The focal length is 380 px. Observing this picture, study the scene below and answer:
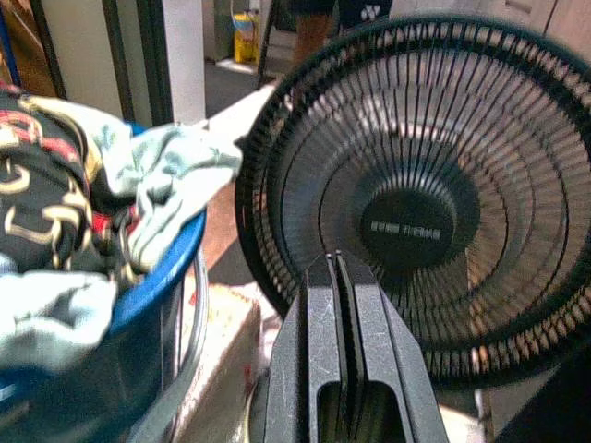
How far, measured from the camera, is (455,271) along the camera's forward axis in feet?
1.101

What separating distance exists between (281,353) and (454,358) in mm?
337

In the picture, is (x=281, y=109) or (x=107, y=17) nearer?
(x=281, y=109)

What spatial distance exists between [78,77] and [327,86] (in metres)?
1.009

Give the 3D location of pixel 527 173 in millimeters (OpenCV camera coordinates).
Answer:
(185, -35, 297)

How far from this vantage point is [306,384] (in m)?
0.068

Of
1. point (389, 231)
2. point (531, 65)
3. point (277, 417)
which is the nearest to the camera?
point (277, 417)

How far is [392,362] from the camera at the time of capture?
7.0cm

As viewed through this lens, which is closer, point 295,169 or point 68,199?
point 68,199

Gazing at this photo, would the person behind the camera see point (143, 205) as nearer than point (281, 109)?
Yes

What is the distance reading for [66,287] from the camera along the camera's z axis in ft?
0.463

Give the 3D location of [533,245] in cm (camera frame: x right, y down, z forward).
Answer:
(19.7, 2.4, 30.9)

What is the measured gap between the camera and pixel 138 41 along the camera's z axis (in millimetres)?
1026

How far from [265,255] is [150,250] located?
19.1 cm

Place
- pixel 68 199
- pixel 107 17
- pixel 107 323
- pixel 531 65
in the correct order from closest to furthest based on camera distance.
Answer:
1. pixel 107 323
2. pixel 68 199
3. pixel 531 65
4. pixel 107 17

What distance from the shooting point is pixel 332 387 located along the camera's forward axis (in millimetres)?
67

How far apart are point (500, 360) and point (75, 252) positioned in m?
0.354

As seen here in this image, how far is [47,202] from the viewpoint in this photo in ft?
0.690

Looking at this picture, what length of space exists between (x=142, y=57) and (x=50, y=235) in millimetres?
1010

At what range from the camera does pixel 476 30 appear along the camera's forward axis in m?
0.277

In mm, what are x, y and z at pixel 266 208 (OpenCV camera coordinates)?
(-29, -10, 381)

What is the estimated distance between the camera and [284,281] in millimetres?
396

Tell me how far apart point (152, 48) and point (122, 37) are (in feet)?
0.283
